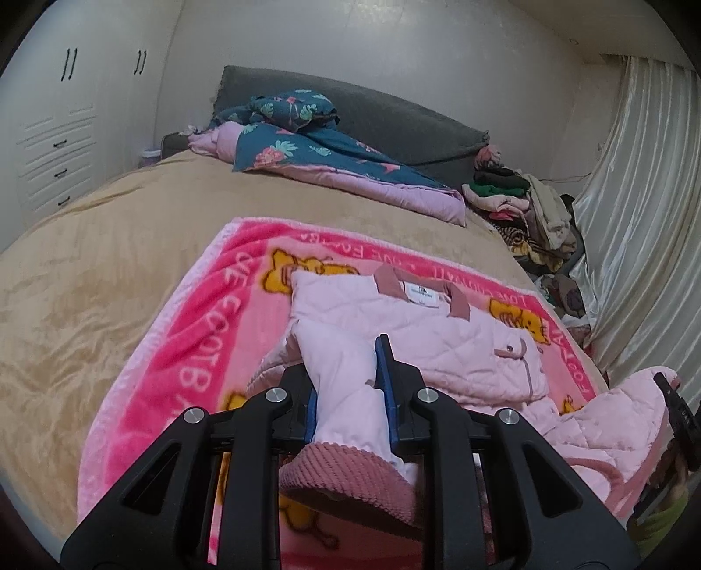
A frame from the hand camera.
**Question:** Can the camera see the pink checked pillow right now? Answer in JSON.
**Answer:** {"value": false}

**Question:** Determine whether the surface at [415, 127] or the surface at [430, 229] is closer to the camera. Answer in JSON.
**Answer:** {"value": "surface at [430, 229]"}

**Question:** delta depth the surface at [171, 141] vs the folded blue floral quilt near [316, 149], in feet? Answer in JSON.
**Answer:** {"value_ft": 1.1}

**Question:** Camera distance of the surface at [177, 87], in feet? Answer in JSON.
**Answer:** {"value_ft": 5.2}

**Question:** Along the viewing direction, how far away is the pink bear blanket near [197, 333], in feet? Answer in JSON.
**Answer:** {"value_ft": 1.2}

